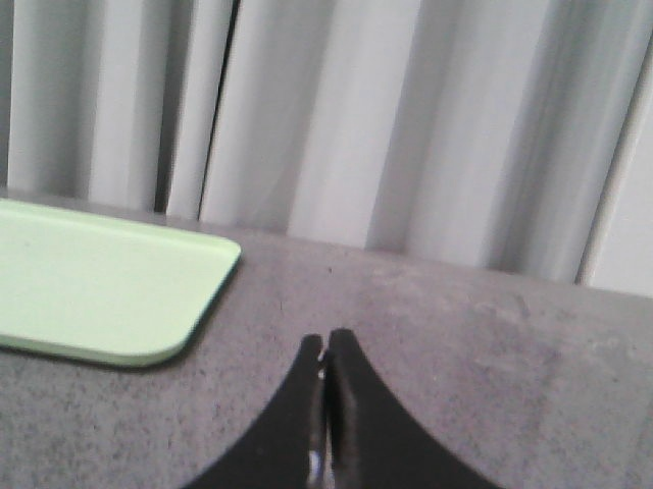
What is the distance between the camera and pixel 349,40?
Roughly 613mm.
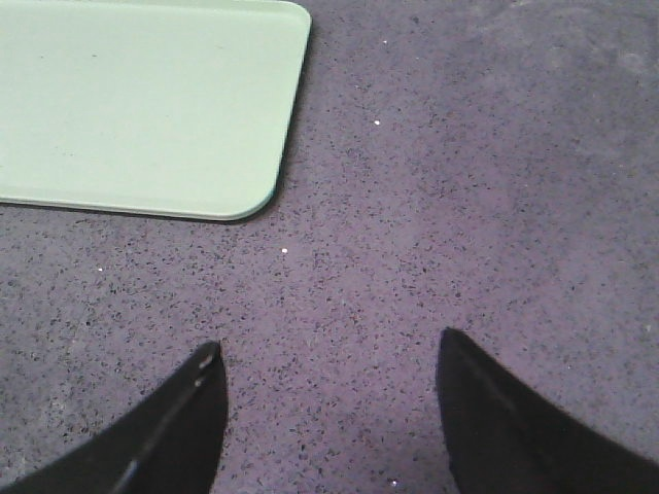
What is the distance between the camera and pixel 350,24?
Roughly 498mm.
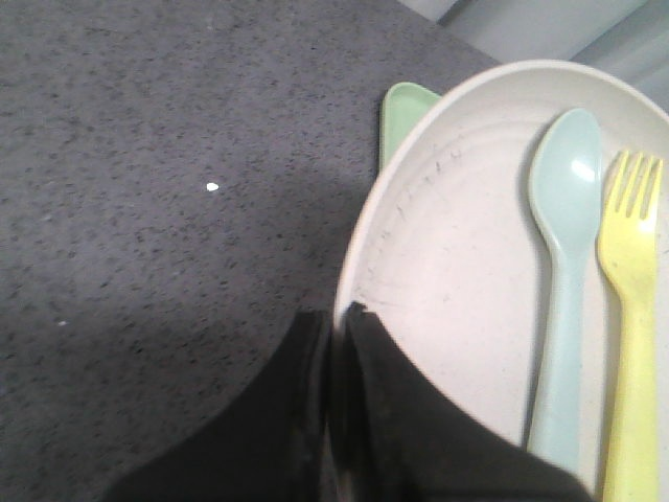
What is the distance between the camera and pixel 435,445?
Roughly 65mm.
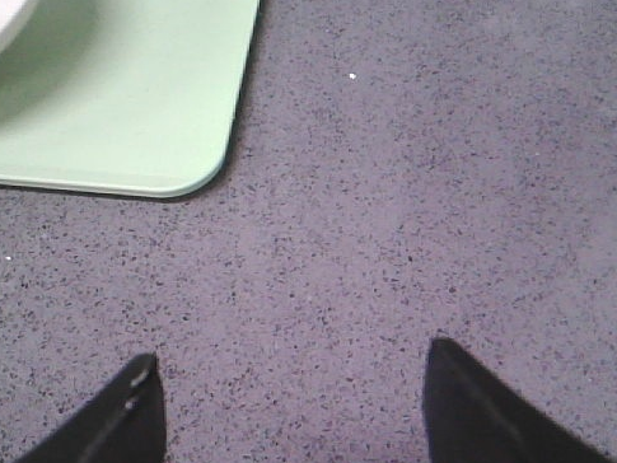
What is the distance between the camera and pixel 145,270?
Roughly 331mm.
